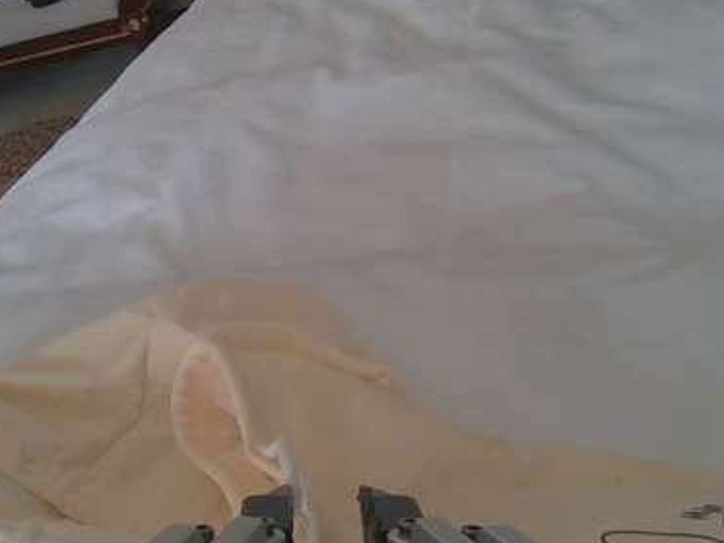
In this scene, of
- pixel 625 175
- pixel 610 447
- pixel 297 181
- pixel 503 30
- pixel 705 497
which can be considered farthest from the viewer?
pixel 503 30

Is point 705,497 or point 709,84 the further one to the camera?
point 709,84

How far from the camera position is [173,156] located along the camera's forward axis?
2.022 ft

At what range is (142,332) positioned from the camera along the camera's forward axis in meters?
0.35

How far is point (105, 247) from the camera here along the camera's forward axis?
1.725 feet

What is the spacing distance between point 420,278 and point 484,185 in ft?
0.32

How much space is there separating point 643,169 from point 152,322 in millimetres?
295

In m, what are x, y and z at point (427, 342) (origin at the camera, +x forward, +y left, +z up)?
(0.366, -0.031, -0.034)

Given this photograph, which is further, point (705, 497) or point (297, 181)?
point (297, 181)

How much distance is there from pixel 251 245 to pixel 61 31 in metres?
2.87

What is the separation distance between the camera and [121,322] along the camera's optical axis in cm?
35.6

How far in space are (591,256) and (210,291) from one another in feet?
0.63

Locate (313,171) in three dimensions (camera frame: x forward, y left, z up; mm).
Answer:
(542, 35, 70)

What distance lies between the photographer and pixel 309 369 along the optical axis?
1.083 feet

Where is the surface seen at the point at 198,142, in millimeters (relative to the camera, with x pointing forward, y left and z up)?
(625, 135, 106)

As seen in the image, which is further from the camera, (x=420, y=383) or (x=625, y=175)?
(x=625, y=175)

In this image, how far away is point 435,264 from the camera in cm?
41.8

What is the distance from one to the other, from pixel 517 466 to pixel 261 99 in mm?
463

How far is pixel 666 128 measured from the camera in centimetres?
49.2

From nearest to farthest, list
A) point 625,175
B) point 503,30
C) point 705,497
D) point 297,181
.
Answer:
point 705,497, point 625,175, point 297,181, point 503,30

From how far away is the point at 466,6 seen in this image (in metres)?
0.74

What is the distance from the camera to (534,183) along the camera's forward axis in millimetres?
468

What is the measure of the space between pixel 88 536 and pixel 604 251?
282 mm
